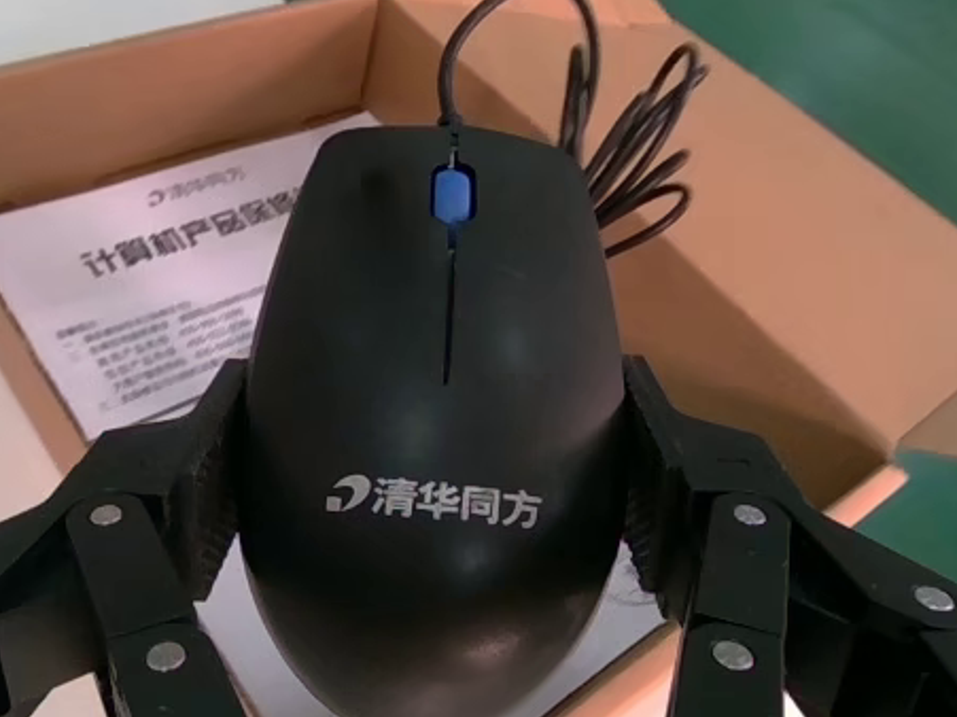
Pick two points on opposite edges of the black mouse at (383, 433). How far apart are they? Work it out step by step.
Actual span ≈ 5.4 cm
Edge pixels: (247, 433), (618, 433)
Span in the image = 618 - 247 = 371 px
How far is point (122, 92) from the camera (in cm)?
27.8
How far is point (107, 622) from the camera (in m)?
0.092
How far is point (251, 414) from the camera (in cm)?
13.7
